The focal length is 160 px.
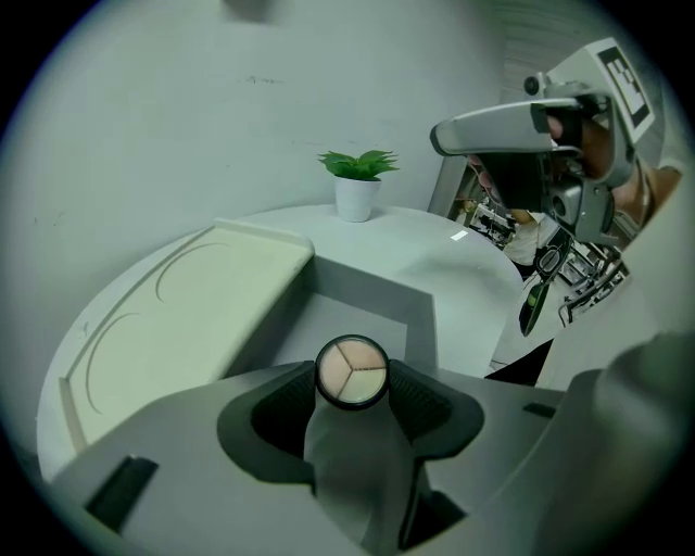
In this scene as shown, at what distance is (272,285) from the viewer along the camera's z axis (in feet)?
0.393

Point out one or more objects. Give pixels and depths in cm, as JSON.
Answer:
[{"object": "round makeup compact", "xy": [351, 371], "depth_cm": 9.2}, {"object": "open grey box", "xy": [364, 308], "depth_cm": 18.9}]

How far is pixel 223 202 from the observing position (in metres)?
0.313

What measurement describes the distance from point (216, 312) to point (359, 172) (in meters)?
0.345

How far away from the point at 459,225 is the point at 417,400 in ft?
2.059

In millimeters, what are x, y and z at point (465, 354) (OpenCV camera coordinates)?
(138, 89, 162)

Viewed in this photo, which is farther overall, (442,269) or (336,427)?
(442,269)

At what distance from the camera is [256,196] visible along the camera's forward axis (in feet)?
1.175

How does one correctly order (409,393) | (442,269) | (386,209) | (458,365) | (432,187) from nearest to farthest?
(409,393) < (458,365) < (442,269) < (386,209) < (432,187)

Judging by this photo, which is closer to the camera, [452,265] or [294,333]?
[294,333]

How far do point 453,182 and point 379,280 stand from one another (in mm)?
1008

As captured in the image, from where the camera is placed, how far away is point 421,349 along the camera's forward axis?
0.128m

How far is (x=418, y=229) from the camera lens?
0.412 metres

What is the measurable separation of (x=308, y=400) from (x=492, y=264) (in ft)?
1.549

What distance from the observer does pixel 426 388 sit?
0.061 meters

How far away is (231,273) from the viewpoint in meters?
0.123

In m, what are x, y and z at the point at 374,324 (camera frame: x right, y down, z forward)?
(0.028, 0.050, 0.181)

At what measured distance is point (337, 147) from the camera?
401mm
